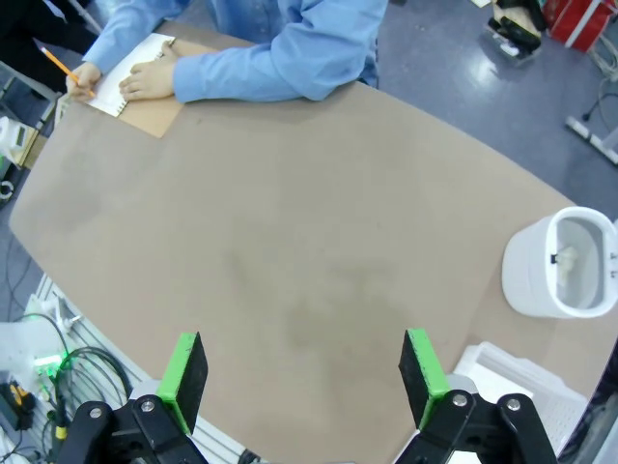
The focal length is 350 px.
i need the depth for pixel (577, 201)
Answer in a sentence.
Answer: Pixel (577, 201) has a depth from the camera of 1.320 m.
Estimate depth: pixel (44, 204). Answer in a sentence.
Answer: Along the camera's viewing axis, pixel (44, 204) is 0.597 m out.
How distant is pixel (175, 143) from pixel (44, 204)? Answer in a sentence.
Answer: Going straight from pixel (44, 204) to pixel (175, 143) covers 0.345 m.
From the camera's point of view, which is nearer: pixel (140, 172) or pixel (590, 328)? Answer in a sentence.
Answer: Of pixel (140, 172) and pixel (590, 328), the camera is closer to pixel (590, 328).
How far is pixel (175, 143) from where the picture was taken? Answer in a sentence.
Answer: Pixel (175, 143) sits 0.573 m from the camera.
